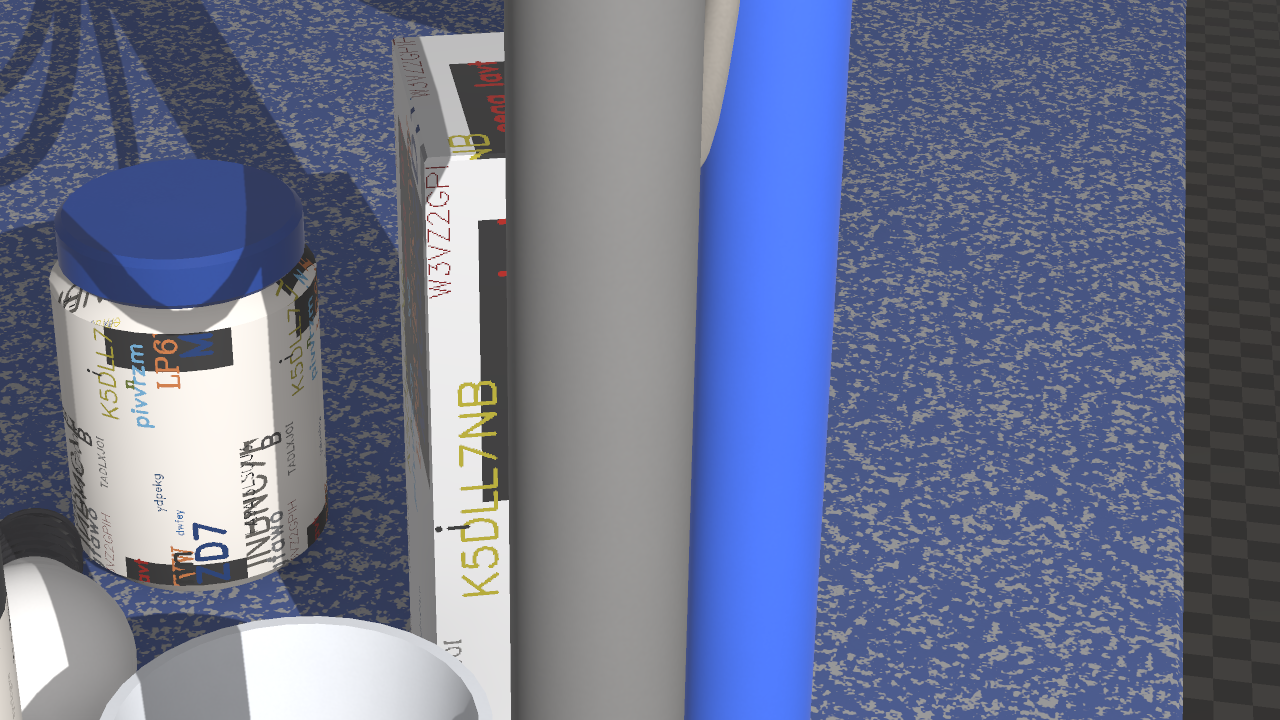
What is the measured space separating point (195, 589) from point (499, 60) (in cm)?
22.5

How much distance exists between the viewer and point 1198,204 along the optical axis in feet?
8.824

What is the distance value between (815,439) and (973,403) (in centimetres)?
32.8

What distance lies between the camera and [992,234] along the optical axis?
96.4cm

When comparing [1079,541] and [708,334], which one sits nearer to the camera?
[708,334]

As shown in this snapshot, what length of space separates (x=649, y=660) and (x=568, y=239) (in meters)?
0.059

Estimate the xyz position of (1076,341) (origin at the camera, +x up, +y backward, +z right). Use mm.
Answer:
(6, -892, 149)

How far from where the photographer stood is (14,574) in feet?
2.178

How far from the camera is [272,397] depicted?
72.7 centimetres

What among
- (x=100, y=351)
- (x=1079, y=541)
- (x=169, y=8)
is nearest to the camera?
(x=100, y=351)

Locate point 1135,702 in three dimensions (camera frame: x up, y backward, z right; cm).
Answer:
(-9.3, -71.2, 13.5)

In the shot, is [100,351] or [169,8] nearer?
[100,351]

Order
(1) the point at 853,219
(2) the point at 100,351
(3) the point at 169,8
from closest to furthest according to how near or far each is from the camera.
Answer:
(2) the point at 100,351 → (1) the point at 853,219 → (3) the point at 169,8

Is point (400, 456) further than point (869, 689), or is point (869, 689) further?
point (400, 456)

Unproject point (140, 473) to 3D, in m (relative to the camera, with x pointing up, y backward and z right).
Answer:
(-0.032, -0.727, -0.139)

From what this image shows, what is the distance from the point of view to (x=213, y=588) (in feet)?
2.461

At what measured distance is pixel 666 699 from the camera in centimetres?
32.8

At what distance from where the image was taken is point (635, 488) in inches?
12.16

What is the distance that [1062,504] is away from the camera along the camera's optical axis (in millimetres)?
800

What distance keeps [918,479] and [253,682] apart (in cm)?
28.5

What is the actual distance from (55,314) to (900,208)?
0.369 meters

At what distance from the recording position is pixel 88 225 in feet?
2.348

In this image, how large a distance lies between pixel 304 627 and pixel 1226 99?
2.481m
